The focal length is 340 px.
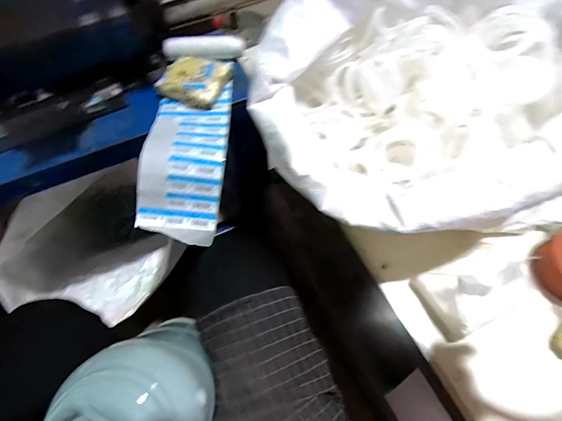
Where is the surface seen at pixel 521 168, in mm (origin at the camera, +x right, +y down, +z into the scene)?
(234, -41, 335)

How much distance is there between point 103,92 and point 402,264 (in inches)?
20.85

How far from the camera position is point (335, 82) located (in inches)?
17.46

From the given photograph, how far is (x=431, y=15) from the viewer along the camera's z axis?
39.8 centimetres

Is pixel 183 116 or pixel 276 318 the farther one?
pixel 183 116

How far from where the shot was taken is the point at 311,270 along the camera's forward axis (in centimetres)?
101.4

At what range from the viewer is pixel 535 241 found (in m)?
0.51

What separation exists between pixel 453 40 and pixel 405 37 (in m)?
0.05

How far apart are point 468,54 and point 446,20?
0.05m

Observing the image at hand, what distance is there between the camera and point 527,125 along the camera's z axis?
14.57 inches

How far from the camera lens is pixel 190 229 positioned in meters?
0.50

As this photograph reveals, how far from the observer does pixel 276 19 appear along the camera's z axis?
15.06 inches

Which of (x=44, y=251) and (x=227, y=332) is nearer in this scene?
(x=227, y=332)

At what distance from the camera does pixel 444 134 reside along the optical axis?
401 millimetres

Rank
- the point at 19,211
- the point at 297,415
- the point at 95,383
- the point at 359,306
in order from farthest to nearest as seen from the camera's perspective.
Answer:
the point at 359,306
the point at 19,211
the point at 297,415
the point at 95,383

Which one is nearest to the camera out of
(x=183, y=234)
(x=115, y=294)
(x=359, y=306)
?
(x=183, y=234)

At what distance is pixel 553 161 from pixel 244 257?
2.589 ft

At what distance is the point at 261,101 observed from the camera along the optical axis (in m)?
0.38

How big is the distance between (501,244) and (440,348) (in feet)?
0.54

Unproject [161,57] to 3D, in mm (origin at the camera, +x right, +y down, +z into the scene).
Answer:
(-213, -273, 600)

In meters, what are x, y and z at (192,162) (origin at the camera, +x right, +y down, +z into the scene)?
(-0.125, -0.067, 0.479)

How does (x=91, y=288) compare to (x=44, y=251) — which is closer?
(x=91, y=288)

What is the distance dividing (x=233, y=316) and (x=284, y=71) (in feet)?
0.97
